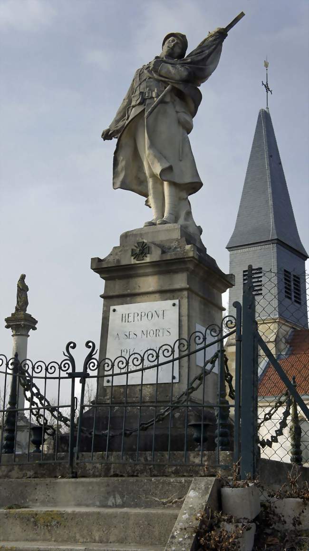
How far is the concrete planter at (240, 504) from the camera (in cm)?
499.2
